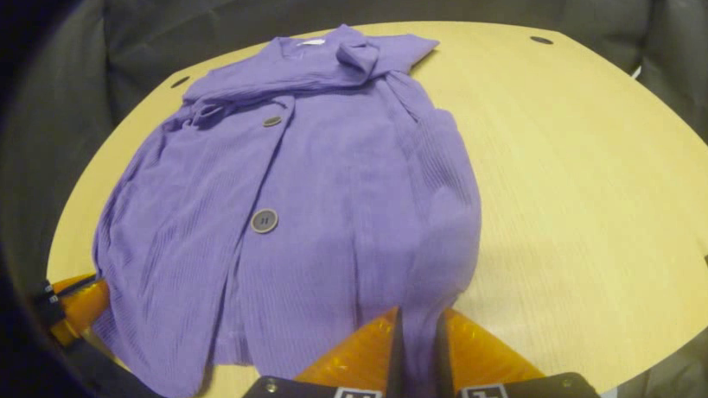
How much more depth does the surface at (440, 21) have than the surface at (423, 219)?
Answer:
13.8 in
The surface at (507, 78) or the surface at (585, 275): which one is nearer the camera?
Answer:
The surface at (585, 275)
If I'm looking through this camera, how far away is the surface at (545, 301)?
Answer:
5.0 in
How far is the surface at (609, 128) from where the picture was taken?
Answer:
8.2 in
What's the depth of the surface at (552, 279) in this frame?
Answer:
5.3 in
Estimate the true distance between the surface at (545, 301) and the surface at (440, 21).
Answer:
27.6 in
